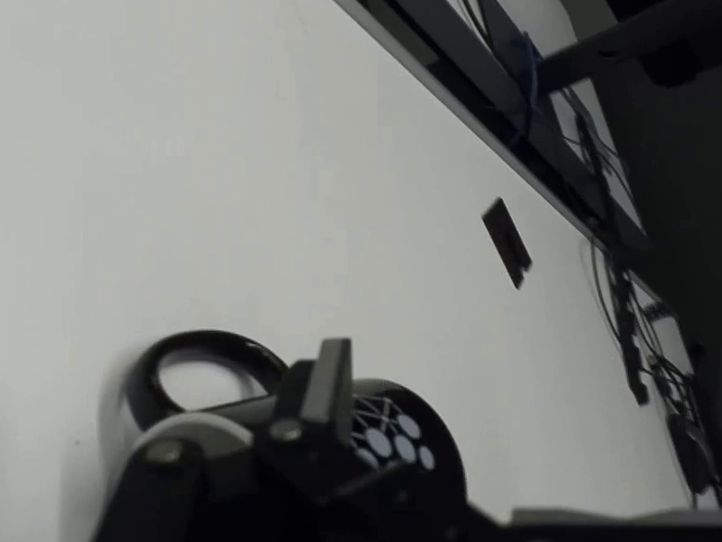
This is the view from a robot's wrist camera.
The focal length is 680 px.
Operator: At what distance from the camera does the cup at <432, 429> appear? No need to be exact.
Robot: 24 centimetres
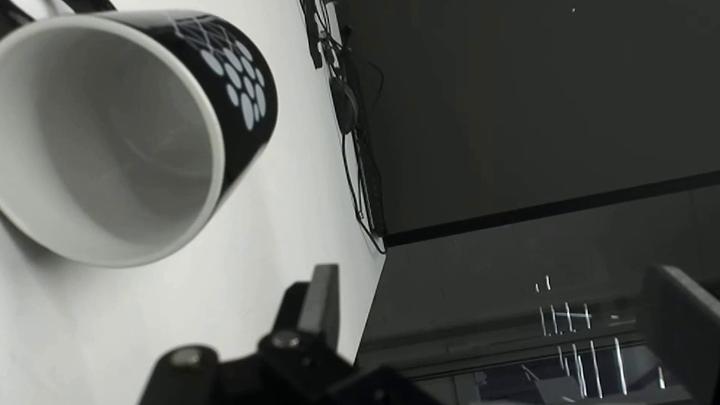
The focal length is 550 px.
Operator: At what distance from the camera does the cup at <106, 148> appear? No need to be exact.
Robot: 24 centimetres
